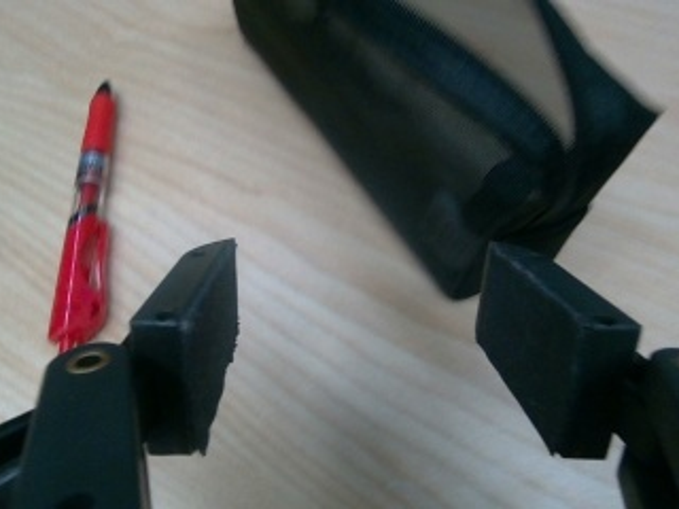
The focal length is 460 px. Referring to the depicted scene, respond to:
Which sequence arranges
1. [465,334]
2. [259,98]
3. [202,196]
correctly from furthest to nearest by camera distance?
1. [259,98]
2. [202,196]
3. [465,334]

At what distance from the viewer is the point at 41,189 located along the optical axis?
0.602 ft

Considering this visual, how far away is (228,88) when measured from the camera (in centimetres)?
22.9

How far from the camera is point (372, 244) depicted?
176 mm

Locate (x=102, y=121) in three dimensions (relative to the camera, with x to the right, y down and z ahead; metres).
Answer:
(-0.105, -0.059, 0.198)

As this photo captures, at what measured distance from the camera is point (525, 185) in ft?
0.391

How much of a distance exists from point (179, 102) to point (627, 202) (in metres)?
0.205

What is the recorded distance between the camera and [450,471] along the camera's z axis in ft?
0.431

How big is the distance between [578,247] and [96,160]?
0.194m

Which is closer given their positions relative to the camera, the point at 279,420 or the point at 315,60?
the point at 279,420

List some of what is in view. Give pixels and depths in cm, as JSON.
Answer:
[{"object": "red pen", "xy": [85, 223], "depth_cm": 16.2}, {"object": "wooden counter", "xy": [342, 423], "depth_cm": 13.7}, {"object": "black pouch", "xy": [416, 128], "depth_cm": 13.6}]

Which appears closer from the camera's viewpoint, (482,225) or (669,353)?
(669,353)

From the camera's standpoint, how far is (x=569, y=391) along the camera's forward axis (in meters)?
0.072

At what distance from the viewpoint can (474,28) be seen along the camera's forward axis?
5.20 inches

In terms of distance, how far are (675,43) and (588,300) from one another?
0.279 meters

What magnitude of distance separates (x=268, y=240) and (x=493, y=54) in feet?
0.318

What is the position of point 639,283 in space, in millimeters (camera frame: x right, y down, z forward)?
(110, 11, 175)

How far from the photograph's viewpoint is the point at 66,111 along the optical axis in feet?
0.700
